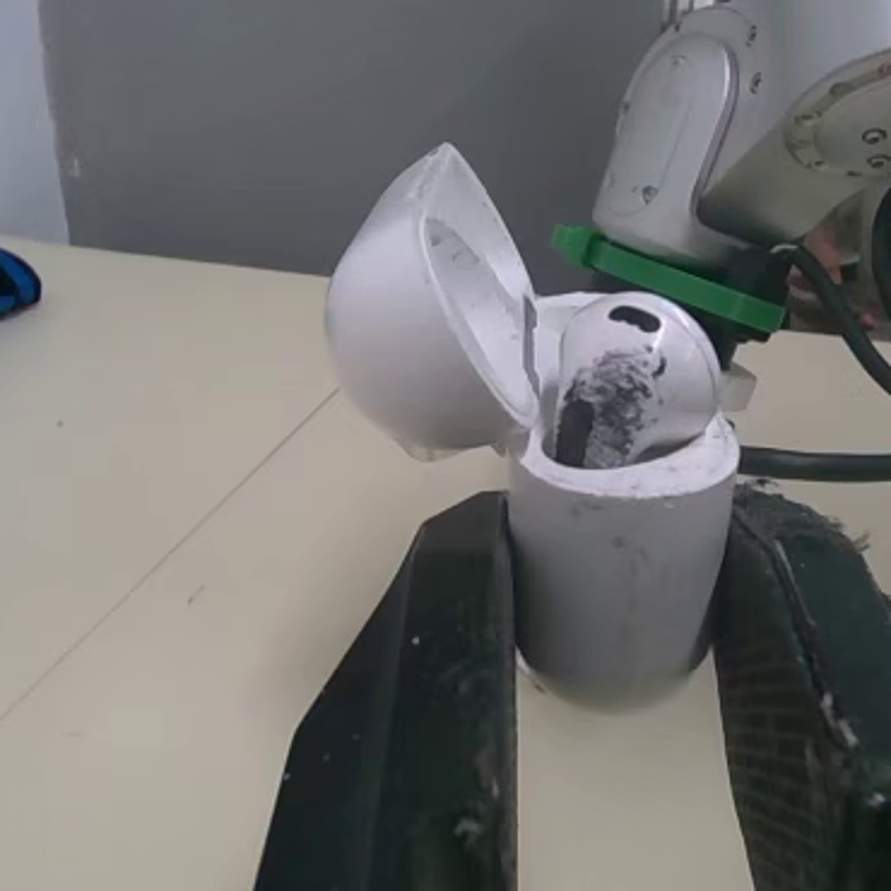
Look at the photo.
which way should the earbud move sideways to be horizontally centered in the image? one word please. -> left
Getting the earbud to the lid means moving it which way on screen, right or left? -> left
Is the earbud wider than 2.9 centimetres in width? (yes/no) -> no
